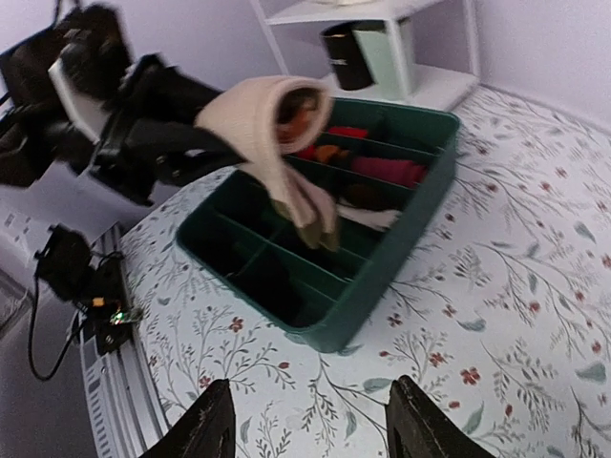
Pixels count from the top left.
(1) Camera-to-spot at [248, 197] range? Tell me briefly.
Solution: 437 mm, roughly.
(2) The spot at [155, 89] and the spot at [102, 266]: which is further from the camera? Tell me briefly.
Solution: the spot at [102, 266]
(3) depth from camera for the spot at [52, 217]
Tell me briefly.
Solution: Around 541 mm.
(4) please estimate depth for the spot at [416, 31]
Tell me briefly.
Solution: Around 566 mm.
